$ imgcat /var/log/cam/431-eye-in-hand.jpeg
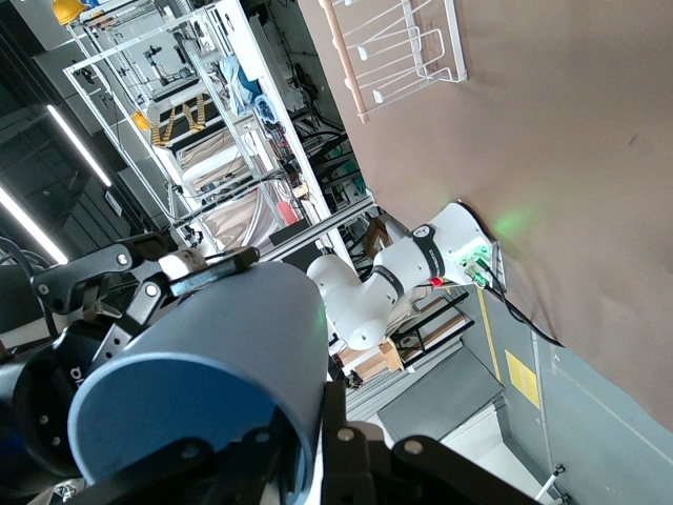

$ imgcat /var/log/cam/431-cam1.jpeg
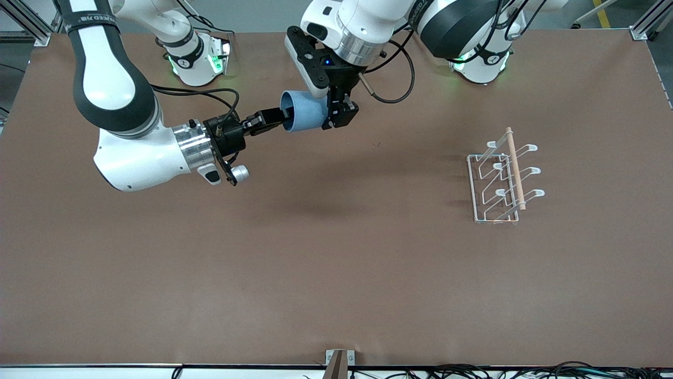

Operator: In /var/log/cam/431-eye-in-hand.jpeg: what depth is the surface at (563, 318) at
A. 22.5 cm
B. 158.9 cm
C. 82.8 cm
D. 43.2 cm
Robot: C. 82.8 cm
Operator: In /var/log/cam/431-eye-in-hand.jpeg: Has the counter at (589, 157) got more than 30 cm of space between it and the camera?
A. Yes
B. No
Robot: A. Yes
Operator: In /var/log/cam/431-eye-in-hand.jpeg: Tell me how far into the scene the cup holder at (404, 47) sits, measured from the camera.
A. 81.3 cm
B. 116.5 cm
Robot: A. 81.3 cm
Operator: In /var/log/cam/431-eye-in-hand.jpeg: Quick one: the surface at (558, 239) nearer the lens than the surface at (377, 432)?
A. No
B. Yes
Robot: A. No
